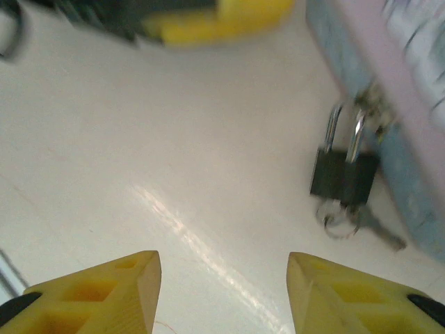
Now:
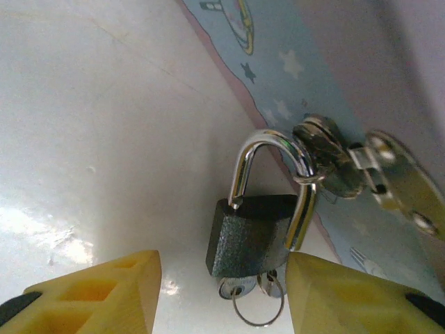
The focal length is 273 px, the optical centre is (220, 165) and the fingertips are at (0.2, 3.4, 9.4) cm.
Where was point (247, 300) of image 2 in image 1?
[335, 224]
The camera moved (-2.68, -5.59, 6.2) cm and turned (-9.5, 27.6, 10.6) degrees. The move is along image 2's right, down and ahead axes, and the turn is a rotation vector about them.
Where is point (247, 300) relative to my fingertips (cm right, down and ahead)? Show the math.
Same point in image 1: (335, 224)
Lens distortion: small
Without the rotation = (335, 224) rotated by (9.5, -27.6, -10.6) degrees = (201, 166)
Disparity in y = 166 - 300 = -134 px
Pixels from centre = 166 - 165 = 1 px
Depth = (focal length * move down - pixels from centre * move ahead) / disparity = (273 * (-5.59) - 1 * 6.2) / (-134) = (-1526.07 - 6.2) / (-134) = -1532.27 / (-134) = 11.4 cm
Right of the camera = (x - centre x) * depth / focal length = (247 - 220) * 11.4 / 273 = 1.1 cm
Down from the camera = (y - centre y) * depth / focal length = (300 - 165) * 11.4 / 273 = 5.6 cm
From the fingertips = (right, down, depth) - fingertips = (1.1, 5.6, 11.4) - (0.2, 3.4, 9.4) = (0.9, 2.2, 2.0) cm
Between the fingers? no
